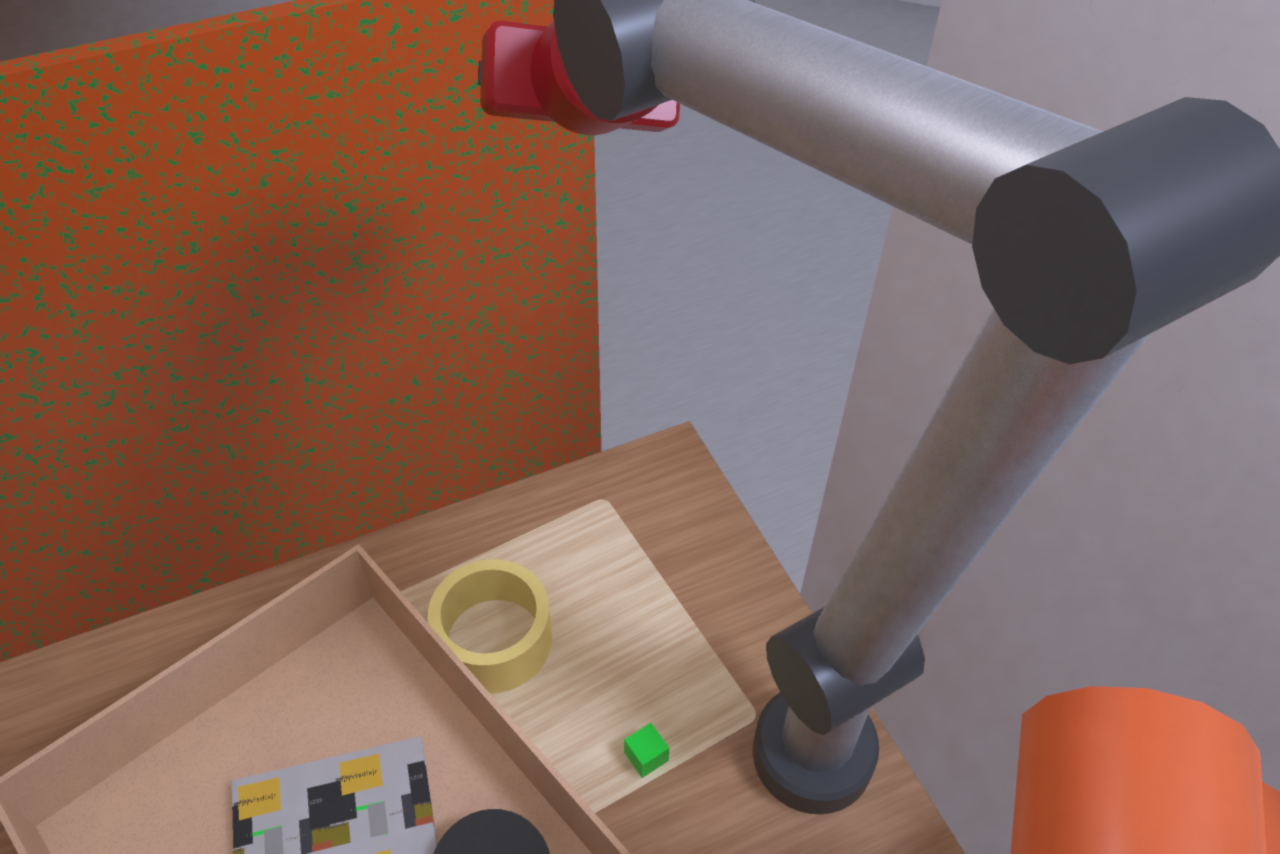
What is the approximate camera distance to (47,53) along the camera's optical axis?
0.833 meters

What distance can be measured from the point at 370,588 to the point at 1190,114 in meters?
0.726

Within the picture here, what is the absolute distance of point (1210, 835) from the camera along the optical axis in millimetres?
396

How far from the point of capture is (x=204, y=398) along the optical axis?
3.665 ft

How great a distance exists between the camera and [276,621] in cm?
85.9

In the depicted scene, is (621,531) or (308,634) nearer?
(308,634)

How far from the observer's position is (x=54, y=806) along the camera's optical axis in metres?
0.807

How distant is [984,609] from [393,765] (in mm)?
572

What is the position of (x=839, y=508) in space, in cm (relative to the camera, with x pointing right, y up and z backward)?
(23.4, -9.6, -128.9)

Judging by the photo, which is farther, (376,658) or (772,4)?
(772,4)

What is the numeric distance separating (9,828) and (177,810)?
0.114 meters

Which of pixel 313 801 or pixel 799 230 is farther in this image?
pixel 799 230

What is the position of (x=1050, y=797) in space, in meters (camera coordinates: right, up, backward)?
(0.159, -0.144, -0.426)

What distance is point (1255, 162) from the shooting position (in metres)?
0.359

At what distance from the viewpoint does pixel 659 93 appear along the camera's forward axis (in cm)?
53.5

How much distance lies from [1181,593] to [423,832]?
1.890 feet

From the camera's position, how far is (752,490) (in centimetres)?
192.1

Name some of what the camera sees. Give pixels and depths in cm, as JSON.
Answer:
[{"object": "cube", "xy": [646, 750], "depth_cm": 82.4}]
